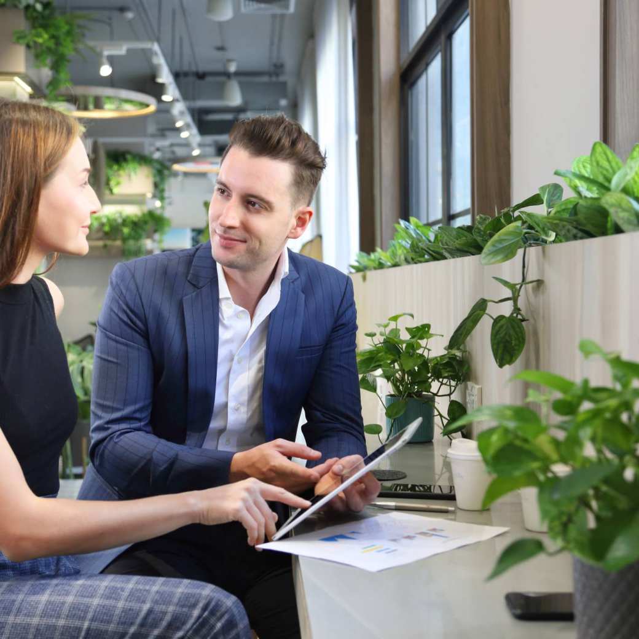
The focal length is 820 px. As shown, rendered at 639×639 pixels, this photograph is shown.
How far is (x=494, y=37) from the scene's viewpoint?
2451 mm

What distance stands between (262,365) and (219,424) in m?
0.17

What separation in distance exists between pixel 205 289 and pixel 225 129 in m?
15.6

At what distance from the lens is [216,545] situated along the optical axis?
1720 millimetres

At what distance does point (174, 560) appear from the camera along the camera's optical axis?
166 cm

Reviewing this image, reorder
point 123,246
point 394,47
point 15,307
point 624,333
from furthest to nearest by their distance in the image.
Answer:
point 123,246
point 394,47
point 15,307
point 624,333

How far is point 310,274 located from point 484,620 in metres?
1.25

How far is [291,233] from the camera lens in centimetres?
208

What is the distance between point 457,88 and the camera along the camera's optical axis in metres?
3.64

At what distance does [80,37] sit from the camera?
6977 mm

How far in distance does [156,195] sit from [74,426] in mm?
14730

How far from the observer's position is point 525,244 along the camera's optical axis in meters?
1.55

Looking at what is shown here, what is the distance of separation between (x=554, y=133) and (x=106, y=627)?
1.60 metres

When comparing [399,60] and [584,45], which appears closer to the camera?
[584,45]

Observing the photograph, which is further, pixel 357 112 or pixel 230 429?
pixel 357 112

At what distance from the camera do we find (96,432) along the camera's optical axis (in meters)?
1.75

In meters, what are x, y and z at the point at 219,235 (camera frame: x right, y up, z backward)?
(-0.23, 0.20, -1.90)

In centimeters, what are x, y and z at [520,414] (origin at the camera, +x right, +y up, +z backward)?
(17, -8, -68)

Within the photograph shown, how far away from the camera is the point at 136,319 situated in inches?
71.6

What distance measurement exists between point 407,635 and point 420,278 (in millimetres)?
1817

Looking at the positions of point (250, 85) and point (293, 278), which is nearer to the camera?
point (293, 278)

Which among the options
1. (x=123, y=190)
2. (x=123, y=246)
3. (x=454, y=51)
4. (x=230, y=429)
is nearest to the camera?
(x=230, y=429)

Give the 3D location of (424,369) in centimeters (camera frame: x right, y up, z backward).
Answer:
(28, -13, -216)
